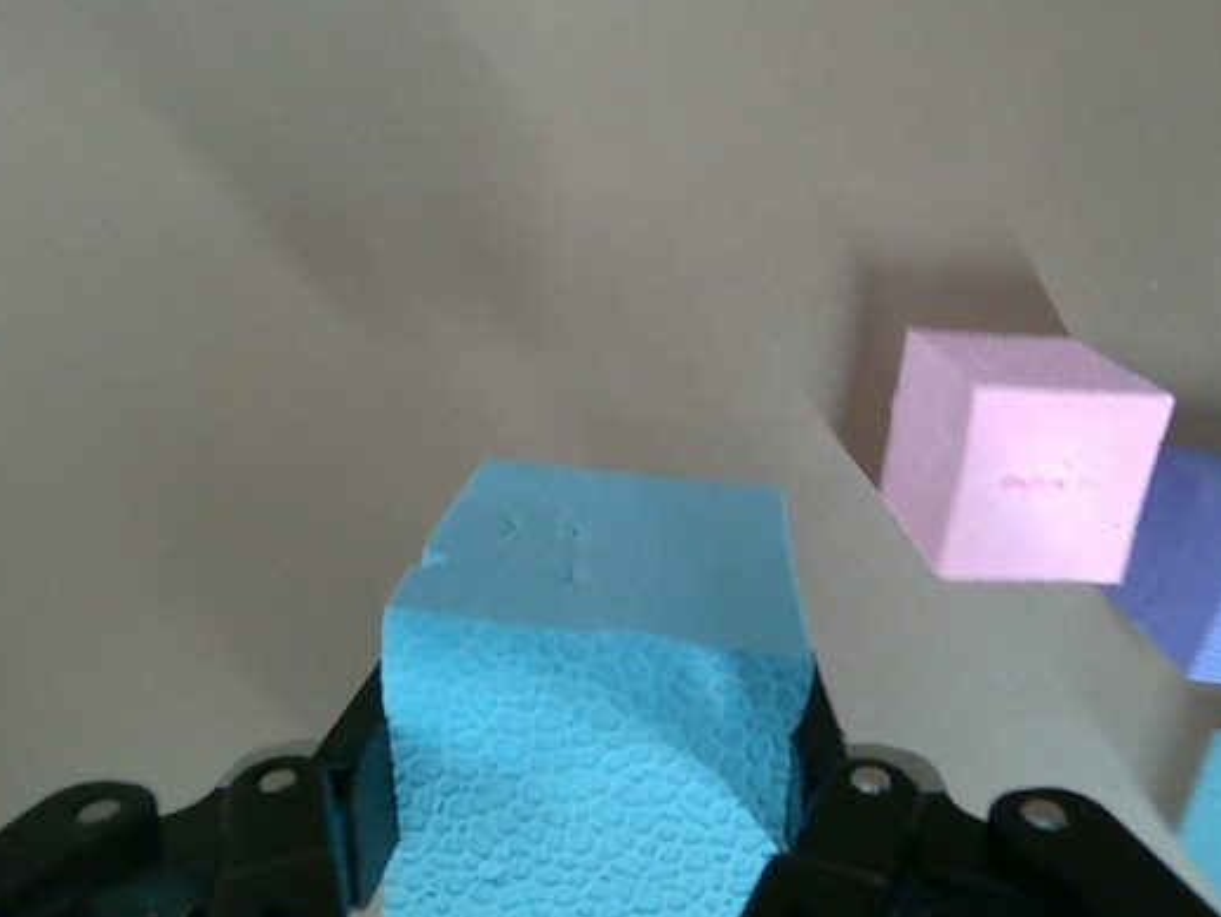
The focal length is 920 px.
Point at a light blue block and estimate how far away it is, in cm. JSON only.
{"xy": [597, 670], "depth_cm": 12.3}
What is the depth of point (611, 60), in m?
0.280
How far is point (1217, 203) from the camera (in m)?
0.307
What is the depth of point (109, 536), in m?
0.320
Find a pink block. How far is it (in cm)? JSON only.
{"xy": [1021, 439], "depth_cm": 26.5}
